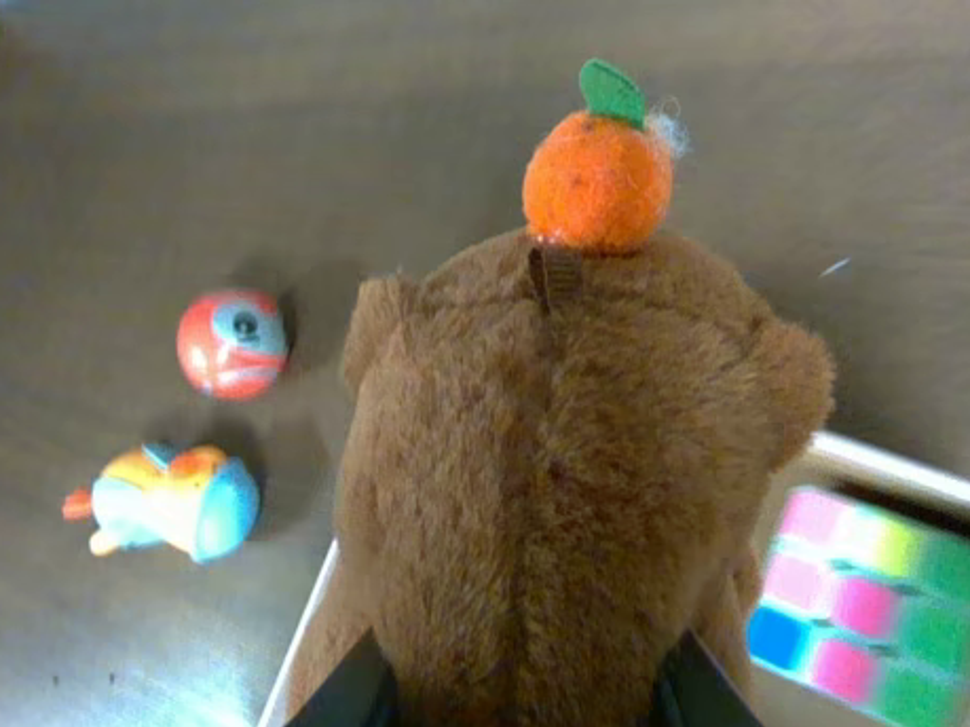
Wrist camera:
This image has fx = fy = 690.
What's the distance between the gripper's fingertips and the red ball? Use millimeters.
Roughly 315 millimeters.
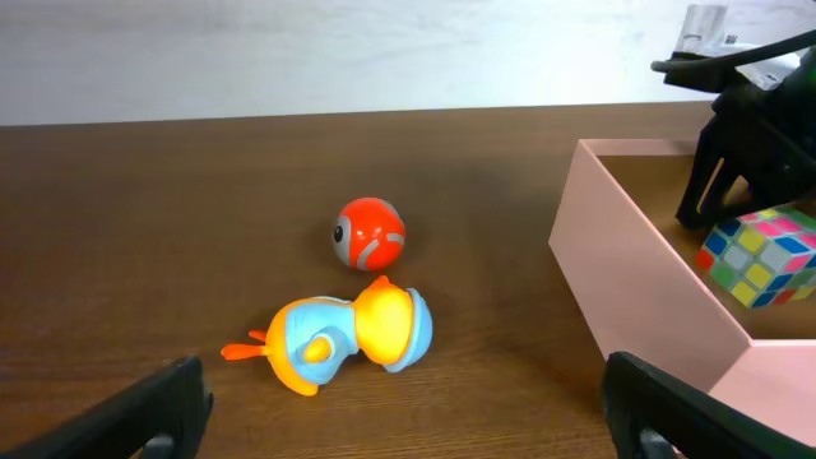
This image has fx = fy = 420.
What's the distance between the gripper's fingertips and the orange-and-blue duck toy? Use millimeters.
Roughly 151 millimeters.
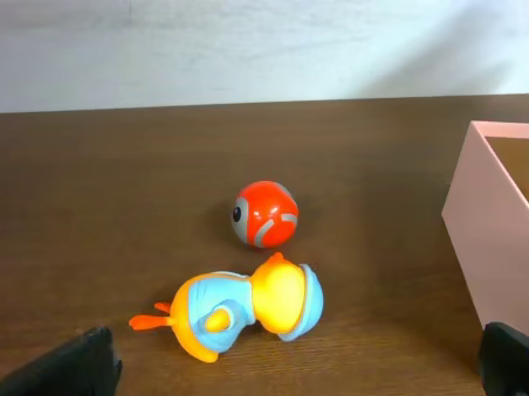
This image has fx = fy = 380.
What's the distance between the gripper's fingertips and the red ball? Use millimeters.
Roughly 220 millimeters.
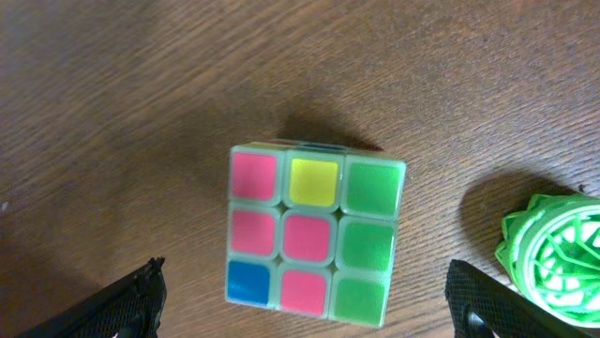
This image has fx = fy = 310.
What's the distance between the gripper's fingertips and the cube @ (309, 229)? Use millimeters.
Roughly 16 millimeters.
